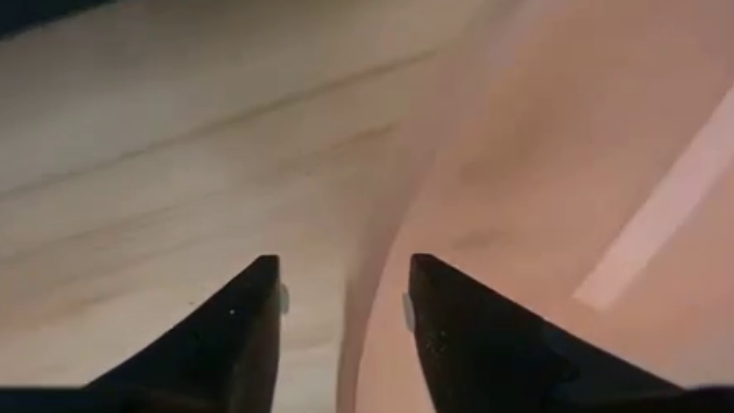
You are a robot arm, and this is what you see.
What's the depth to the point at (27, 264)?
14.0 centimetres
What's the depth to the point at (5, 145)?
12.6 centimetres
What's the depth to the point at (28, 384)?
15.5 centimetres
What's the depth to the point at (338, 203)?
14.1 centimetres
What's the depth to the point at (613, 196)?
15.0 centimetres
What's the depth to the point at (441, 293)?
9.0 centimetres
how far the point at (613, 196) from the point at (338, 203)
7.2 centimetres
